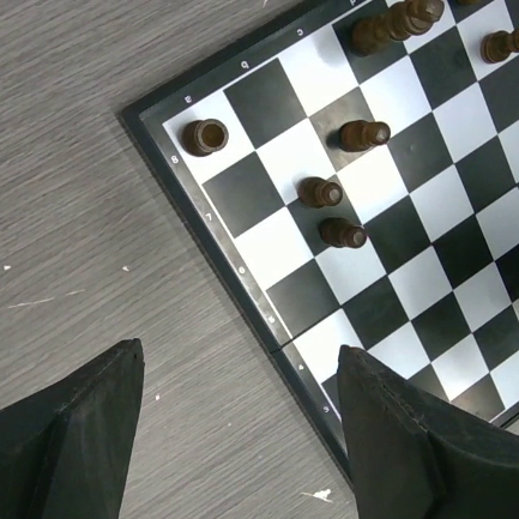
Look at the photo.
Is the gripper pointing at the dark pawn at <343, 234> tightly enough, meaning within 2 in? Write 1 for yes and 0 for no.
0
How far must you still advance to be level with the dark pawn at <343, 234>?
About 10.1 cm, forward only.
